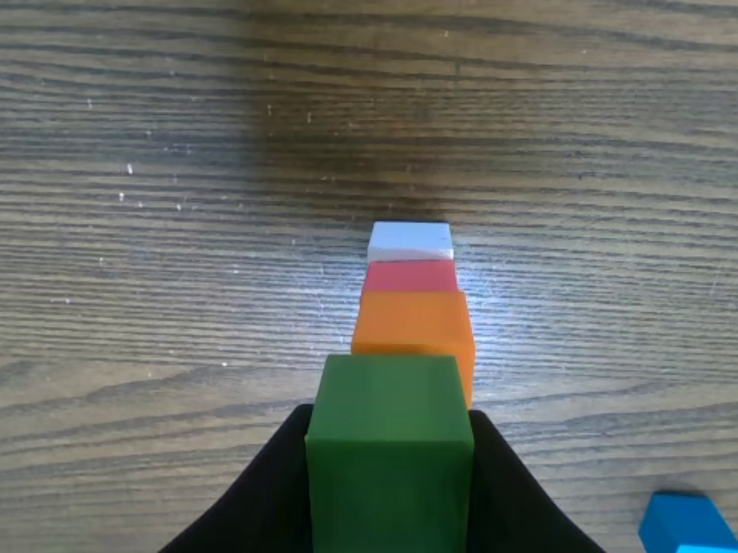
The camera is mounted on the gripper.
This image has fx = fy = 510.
<question>depth from camera for the spot at pixel column 146, row 297
Options: 0.369 m | 0.195 m</question>
<answer>0.195 m</answer>
<question>What distance is the spot at pixel column 517, row 281 from the camera at?
Options: 0.074 m | 0.115 m | 0.179 m</question>
<answer>0.179 m</answer>
<question>What is the depth value of the spot at pixel column 96, row 114?
Options: 0.170 m | 0.073 m | 0.111 m</question>
<answer>0.170 m</answer>
<question>So how far away from us is the spot at pixel column 109, row 298 in this picture?
Options: 0.196 m | 0.374 m</question>
<answer>0.196 m</answer>
<question>Out of the spot at pixel column 397, row 397 and the spot at pixel column 168, row 220, which is closer in?
Options: the spot at pixel column 168, row 220 | the spot at pixel column 397, row 397</question>
<answer>the spot at pixel column 397, row 397</answer>
